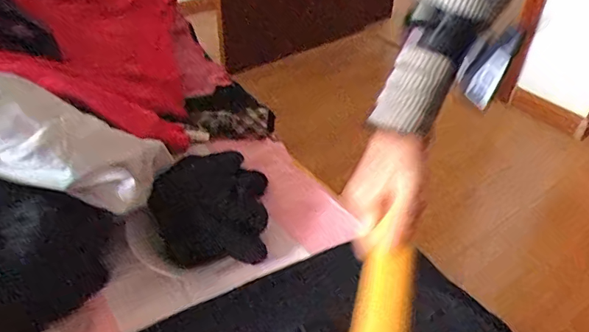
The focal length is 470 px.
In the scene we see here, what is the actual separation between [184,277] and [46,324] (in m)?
0.155

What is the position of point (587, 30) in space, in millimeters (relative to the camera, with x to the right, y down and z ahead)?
(887, -408, 1425)

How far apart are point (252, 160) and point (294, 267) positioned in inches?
8.31

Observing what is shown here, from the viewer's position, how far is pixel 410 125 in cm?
41.2

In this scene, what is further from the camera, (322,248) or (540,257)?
(540,257)

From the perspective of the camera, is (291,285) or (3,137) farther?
(291,285)

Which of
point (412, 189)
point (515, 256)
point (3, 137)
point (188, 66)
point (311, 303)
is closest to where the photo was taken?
point (412, 189)

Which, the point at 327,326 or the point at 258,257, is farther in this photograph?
the point at 258,257

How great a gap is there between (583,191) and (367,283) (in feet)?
4.498

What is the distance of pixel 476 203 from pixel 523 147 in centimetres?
30.6

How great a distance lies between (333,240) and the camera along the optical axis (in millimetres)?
653

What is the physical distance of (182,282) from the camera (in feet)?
1.889

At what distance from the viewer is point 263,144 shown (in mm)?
809

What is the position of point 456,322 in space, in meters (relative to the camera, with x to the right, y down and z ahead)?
(0.193, 0.186, 0.562)

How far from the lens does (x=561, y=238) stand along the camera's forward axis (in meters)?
1.371

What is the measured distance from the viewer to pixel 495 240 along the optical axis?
130.7 cm

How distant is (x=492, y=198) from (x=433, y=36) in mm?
1184

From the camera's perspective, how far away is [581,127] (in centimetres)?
161.3

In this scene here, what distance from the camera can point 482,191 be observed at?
4.871ft

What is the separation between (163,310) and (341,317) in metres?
0.209

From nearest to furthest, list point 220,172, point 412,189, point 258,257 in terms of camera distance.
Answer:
1. point 412,189
2. point 258,257
3. point 220,172

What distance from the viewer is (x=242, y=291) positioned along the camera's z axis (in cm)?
57.8

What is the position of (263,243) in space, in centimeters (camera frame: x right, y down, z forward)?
(-4.2, 10.4, 63.9)
